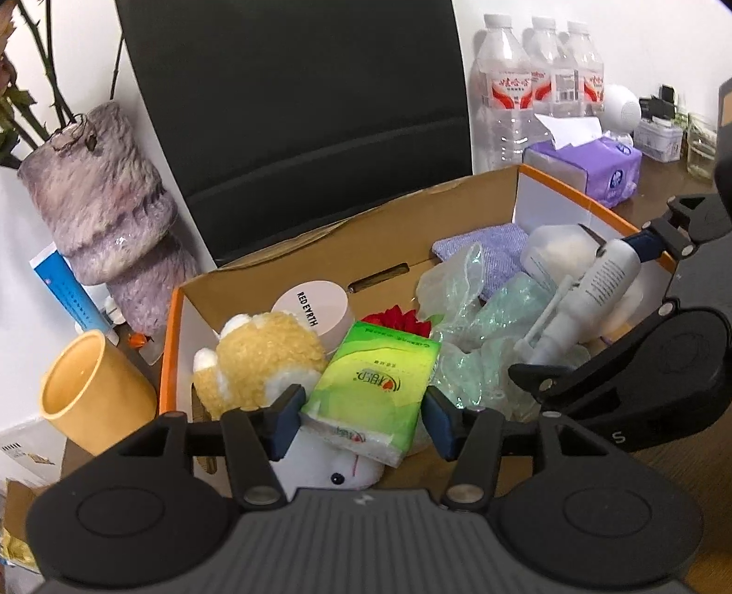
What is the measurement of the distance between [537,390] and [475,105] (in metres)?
0.38

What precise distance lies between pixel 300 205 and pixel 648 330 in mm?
259

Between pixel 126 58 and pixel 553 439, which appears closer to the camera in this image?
pixel 553 439

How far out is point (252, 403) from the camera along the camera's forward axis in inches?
6.26

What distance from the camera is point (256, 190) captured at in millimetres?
263

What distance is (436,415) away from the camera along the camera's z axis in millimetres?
117

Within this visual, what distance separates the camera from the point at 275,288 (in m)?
0.28

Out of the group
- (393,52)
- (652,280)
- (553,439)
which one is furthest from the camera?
(393,52)

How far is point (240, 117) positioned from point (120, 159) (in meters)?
0.12

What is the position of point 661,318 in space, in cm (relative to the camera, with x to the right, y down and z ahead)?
(11.3, 0.7, 9.7)

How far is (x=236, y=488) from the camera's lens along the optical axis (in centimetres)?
5.9

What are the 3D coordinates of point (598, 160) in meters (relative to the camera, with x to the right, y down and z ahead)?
(0.250, -0.149, 0.292)

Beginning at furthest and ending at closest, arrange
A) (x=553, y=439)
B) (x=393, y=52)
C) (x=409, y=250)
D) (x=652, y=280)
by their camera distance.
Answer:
(x=409, y=250), (x=393, y=52), (x=652, y=280), (x=553, y=439)

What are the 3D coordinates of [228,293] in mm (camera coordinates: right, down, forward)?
(-112, -4, 269)

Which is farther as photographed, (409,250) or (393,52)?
(409,250)

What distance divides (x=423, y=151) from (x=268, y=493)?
0.930 ft

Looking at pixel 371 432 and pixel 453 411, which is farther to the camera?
pixel 371 432

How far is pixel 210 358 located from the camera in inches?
7.81

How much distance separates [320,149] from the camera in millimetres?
258

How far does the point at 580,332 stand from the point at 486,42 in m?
0.35

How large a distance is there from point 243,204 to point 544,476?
27.3cm

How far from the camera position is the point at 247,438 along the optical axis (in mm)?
82

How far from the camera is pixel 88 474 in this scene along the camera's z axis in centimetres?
5.0
